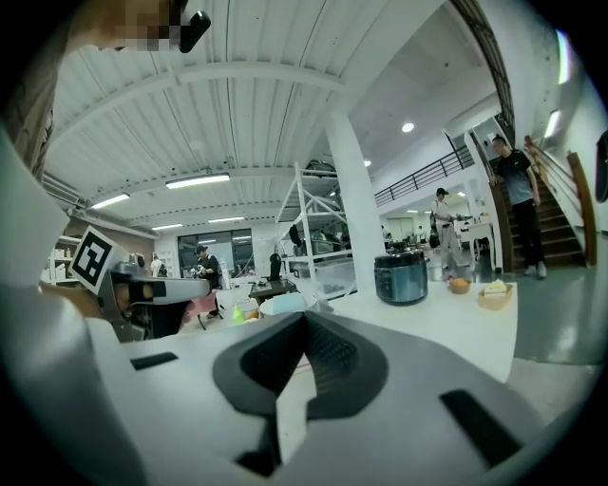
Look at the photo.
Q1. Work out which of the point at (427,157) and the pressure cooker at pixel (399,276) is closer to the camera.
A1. The pressure cooker at pixel (399,276)

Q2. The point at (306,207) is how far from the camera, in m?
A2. Approx. 1.749 metres

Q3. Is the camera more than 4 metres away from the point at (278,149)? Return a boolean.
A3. False

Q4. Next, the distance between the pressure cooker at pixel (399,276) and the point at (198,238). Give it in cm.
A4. Approx. 625.9 centimetres

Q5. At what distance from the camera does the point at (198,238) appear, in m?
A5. Approx. 4.844 metres

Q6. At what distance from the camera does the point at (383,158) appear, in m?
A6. Approx. 6.329 metres

